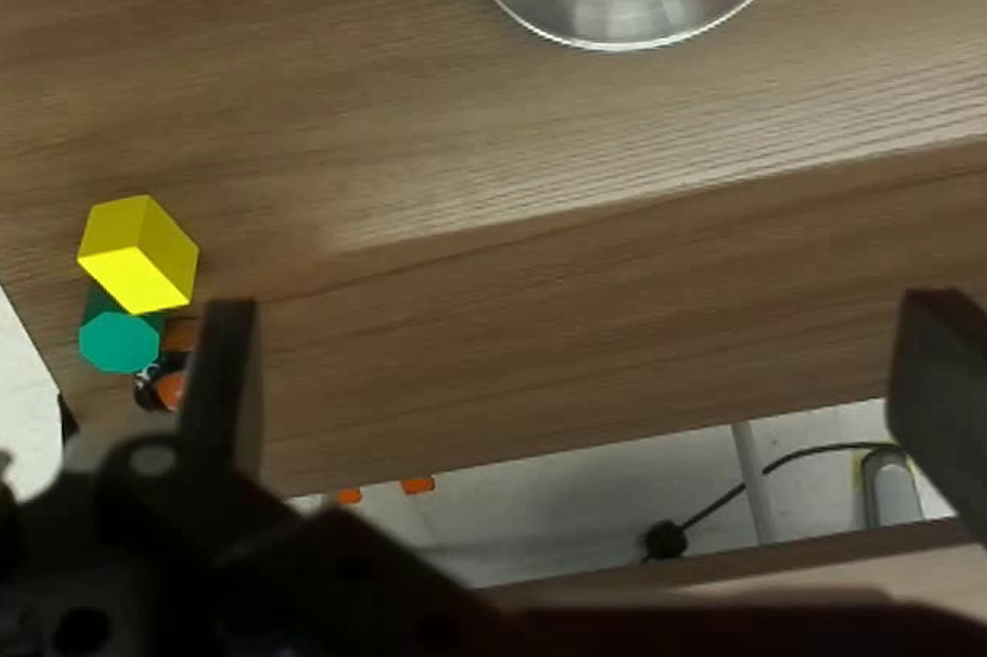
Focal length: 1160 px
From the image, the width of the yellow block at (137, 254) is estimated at 1.7 in.
